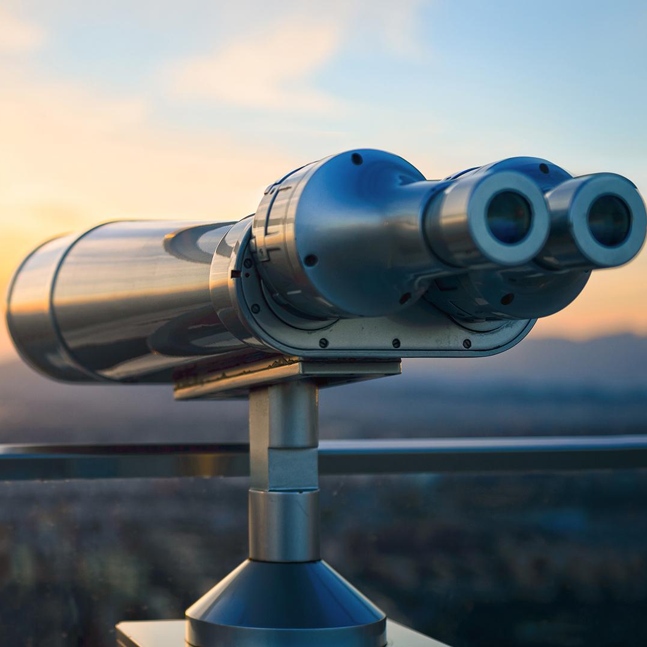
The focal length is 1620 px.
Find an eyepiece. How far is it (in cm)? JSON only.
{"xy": [487, 220], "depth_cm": 104.1}
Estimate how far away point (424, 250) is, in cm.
106.9
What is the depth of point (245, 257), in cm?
113.6
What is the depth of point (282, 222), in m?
1.099
